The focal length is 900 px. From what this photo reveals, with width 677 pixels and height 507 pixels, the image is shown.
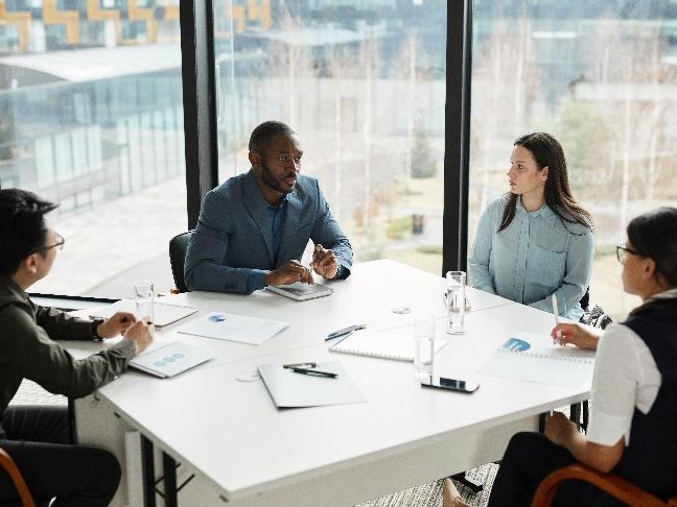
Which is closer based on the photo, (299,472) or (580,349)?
(299,472)

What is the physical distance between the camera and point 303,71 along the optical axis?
15.2ft

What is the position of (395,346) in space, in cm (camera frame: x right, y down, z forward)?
(17, 28, 274)

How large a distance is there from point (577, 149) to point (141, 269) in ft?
8.41

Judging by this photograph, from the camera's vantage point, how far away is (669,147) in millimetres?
3995

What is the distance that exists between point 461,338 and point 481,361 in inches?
8.4

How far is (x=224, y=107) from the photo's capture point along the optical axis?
15.9 feet

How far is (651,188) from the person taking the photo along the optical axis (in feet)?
13.4

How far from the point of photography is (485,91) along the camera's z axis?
4277mm

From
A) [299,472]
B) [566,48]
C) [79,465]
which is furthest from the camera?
[566,48]

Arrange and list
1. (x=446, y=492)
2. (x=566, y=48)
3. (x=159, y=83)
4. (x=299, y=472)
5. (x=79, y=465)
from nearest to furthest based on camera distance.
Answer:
(x=299, y=472)
(x=79, y=465)
(x=446, y=492)
(x=566, y=48)
(x=159, y=83)

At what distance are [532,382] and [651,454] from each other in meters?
0.44

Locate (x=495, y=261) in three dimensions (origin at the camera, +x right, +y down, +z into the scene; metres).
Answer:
(0.63, 0.03, 3.65)

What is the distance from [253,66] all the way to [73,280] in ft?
5.70

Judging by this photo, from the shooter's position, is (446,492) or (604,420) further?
(446,492)

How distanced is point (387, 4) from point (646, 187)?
1498 millimetres

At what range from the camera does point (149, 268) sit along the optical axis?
5246 mm

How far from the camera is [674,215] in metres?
2.14

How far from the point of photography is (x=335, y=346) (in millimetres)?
2750

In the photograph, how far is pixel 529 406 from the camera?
2342 millimetres

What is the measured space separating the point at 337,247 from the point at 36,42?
2.50 meters

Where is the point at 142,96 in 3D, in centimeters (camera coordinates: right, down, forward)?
(-108, -87, 496)

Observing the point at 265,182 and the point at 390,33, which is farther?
the point at 390,33
